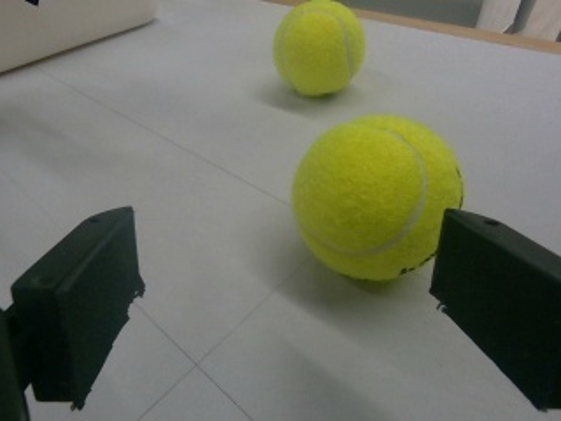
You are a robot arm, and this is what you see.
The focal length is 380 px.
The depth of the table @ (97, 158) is 24.2 cm.
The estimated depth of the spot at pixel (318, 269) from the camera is 17.7 cm.
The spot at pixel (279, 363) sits 14.4 cm from the camera.
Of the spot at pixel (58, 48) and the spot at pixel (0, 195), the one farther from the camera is the spot at pixel (58, 48).
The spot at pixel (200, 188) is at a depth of 21.9 cm.
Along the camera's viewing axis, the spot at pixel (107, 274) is 7.5 cm out.
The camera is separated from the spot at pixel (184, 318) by 15.7 cm.
